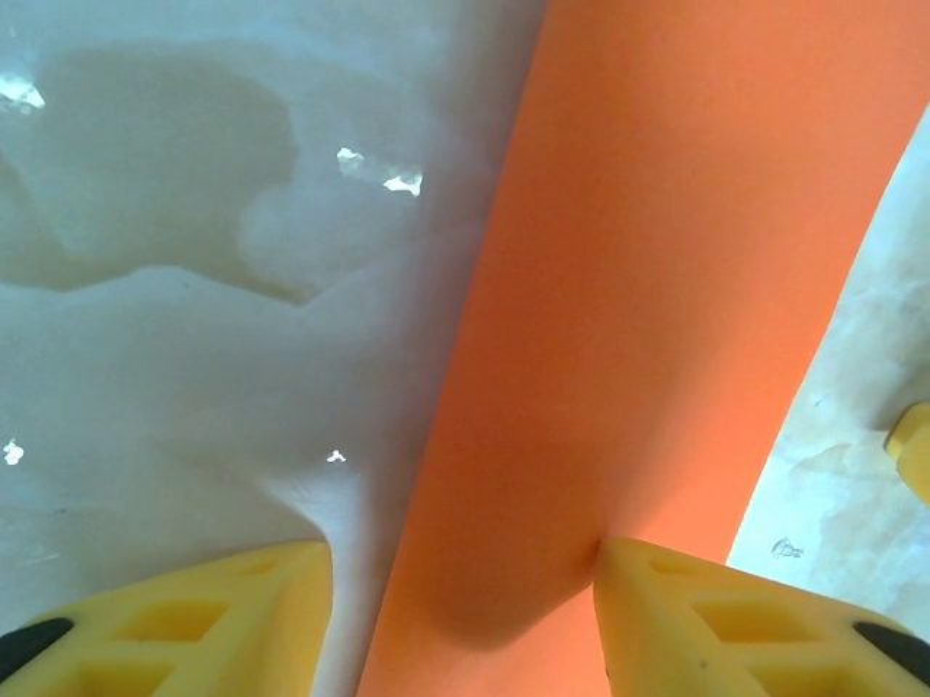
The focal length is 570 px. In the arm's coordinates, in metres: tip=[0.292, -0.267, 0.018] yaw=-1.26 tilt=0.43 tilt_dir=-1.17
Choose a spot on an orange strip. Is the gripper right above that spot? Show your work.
Orange strip: at (705, 151)
Where the gripper would land: (460, 562)
Gap right in the image: about 0.038 m
Gap up in the image: about 0.062 m
Image right, in the arm's axes = (cos(yaw), sin(yaw)) = (cos(-1.26), sin(-1.26)) = (0.306, -0.952)
Image up, in the arm's axes = (-sin(yaw), cos(yaw)) = (0.952, 0.306)
Move = gap right * image right + gap up * image up = 0.038 * (0.306, -0.952) + 0.062 * (0.952, 0.306) = (0.071, -0.017) m
New position = tip + move = (0.292, -0.267) + (0.071, -0.017) = (0.363, -0.284) m
Length of the move = sqrt(0.071^2 + (-0.017)^2) = 0.073 m
Lined up (within 0.02 m)? 0.073 >= 0.02, so no
